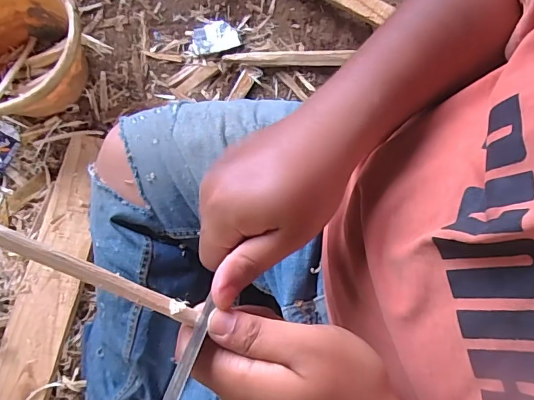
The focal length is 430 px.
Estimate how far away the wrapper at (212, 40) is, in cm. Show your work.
Opposite edges: (188, 47), (241, 37)
True span: about 10.4 cm
Span in the image = sqrt((241 - 188)^2 + (47 - 37)^2) = 54 px
Depth = focal length * true span / span in the image = 430 * 10.4 / 54 = 82.8 cm
